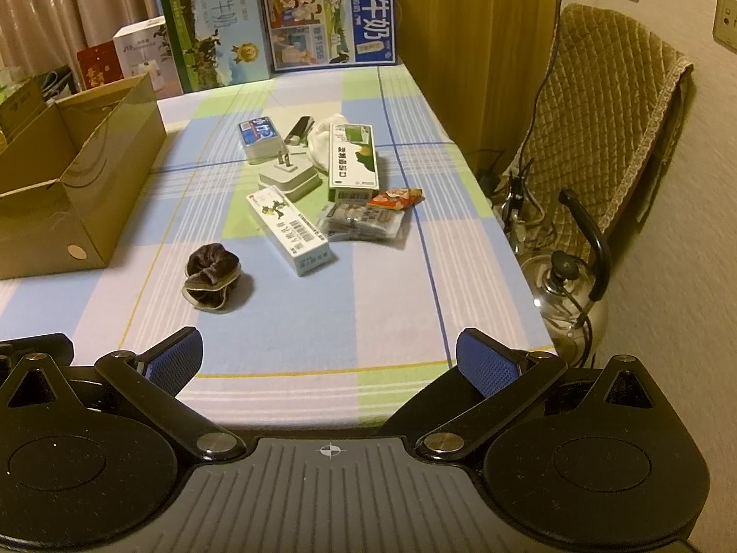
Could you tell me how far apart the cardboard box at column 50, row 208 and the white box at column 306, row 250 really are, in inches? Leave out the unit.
11.4
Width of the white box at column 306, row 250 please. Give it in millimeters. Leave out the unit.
43
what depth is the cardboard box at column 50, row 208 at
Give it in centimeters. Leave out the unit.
34.6
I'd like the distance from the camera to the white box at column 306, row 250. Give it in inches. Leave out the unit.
14.6
